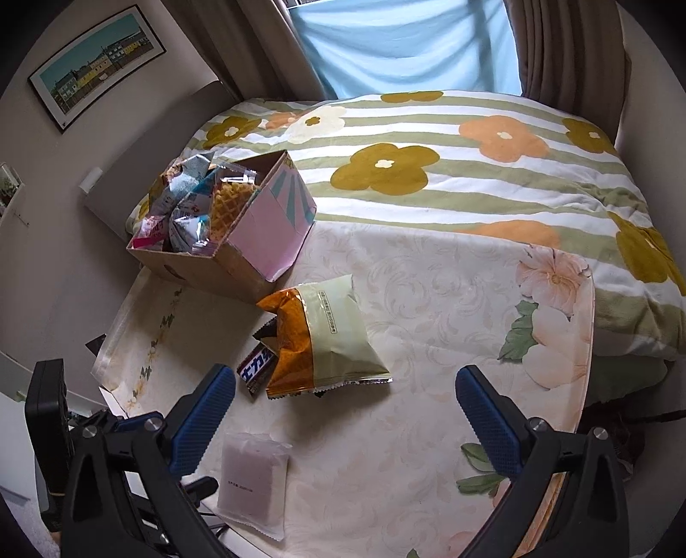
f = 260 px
Need to know if pixel x=314, y=446 is further from the camera than pixel x=273, y=75.
Options: Yes | No
Answer: No
Which of these is closer to the viewer: pixel x=183, y=106 or pixel x=180, y=317?
Options: pixel x=183, y=106 | pixel x=180, y=317
Answer: pixel x=180, y=317
Tell which is farther away: pixel x=314, y=170 or pixel x=246, y=483.
Options: pixel x=246, y=483 | pixel x=314, y=170
Answer: pixel x=314, y=170
Quick one: depth of pixel x=367, y=75?
Options: 152 centimeters | 107 centimeters | 309 centimeters | 217 centimeters
Answer: 107 centimeters
